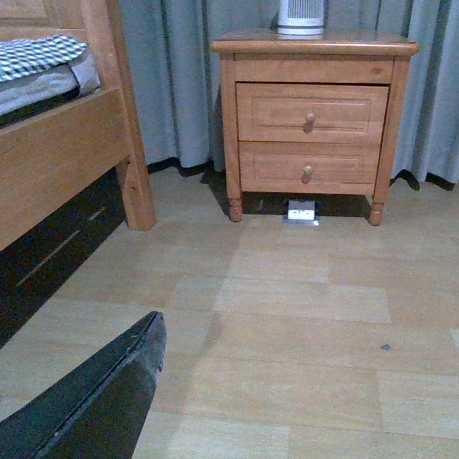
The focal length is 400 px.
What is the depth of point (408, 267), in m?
1.028
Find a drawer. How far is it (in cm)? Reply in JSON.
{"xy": [277, 112], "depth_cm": 102.2}
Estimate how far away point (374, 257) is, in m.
1.058
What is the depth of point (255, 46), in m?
0.919
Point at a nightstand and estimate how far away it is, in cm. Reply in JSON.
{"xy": [312, 104], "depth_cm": 100.6}
